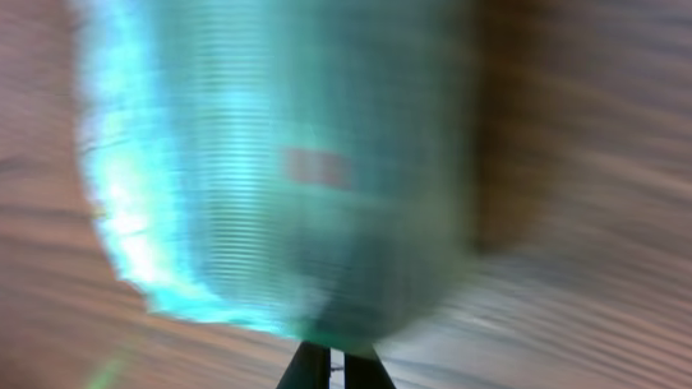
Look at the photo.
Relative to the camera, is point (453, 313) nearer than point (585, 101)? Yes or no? No
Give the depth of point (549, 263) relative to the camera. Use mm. Roughly 86 millimeters.
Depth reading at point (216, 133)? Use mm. The depth is 72 millimeters.
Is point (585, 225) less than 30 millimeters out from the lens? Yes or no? No
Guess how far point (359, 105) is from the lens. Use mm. Point (359, 105) sits about 68 millimeters away.
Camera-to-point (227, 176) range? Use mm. 74 millimeters or so.
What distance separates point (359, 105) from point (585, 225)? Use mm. It's about 50 millimeters.
